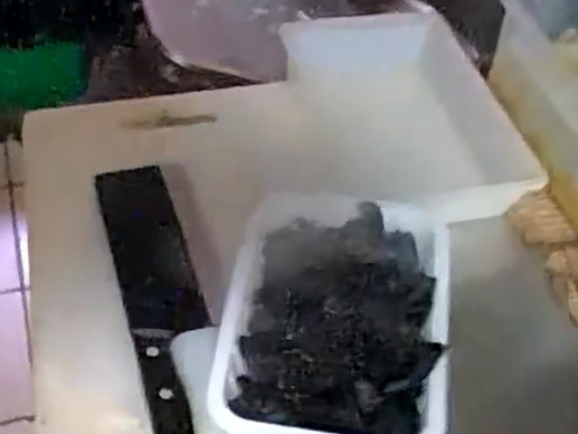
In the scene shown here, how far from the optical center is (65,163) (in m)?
0.738

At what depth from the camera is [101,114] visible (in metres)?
0.782

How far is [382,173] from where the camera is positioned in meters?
0.785

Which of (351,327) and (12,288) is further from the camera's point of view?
(12,288)

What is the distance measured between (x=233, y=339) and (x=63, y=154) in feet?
0.929

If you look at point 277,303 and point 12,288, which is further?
point 12,288

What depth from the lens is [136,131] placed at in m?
0.774

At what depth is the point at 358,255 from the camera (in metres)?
0.606

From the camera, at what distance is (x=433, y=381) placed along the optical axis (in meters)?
0.540

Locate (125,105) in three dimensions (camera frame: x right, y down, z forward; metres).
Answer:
(-0.160, -0.108, 0.779)

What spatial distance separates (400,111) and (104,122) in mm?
283

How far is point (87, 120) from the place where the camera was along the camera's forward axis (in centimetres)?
77.5

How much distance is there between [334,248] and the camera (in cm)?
61.2

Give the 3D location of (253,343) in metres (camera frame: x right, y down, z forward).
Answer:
(-0.026, 0.091, 0.578)

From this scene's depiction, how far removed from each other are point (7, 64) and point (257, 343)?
144.8cm

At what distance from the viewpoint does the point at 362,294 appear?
23.18 inches

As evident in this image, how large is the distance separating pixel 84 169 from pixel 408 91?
310mm

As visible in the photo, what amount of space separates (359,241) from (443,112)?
202 millimetres

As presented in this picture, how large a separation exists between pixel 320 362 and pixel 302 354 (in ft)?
0.047

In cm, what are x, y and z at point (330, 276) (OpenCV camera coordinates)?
(2.9, 4.4, 60.0)
